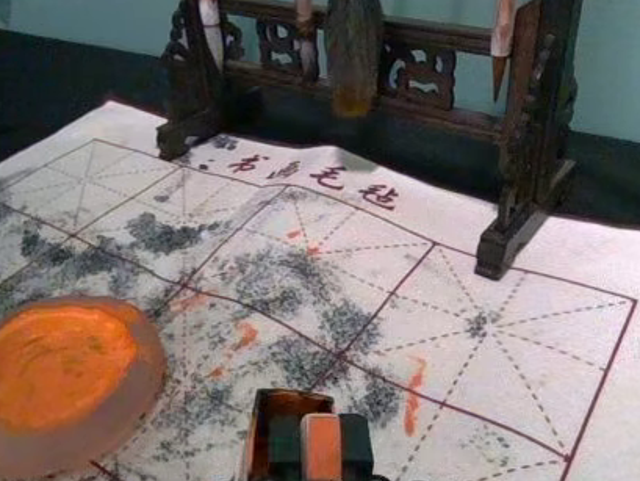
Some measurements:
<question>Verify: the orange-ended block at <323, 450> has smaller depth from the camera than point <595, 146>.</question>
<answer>Yep</answer>
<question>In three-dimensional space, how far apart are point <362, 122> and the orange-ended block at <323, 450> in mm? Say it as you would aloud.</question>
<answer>Three hundred forty-three millimetres</answer>
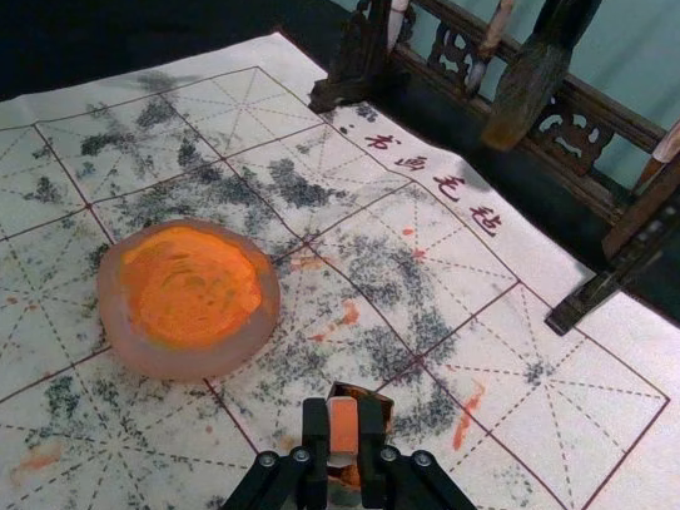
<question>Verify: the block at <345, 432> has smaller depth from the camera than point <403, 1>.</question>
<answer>Yep</answer>
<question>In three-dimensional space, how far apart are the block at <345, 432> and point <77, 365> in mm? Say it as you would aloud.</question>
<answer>One hundred fifty-nine millimetres</answer>
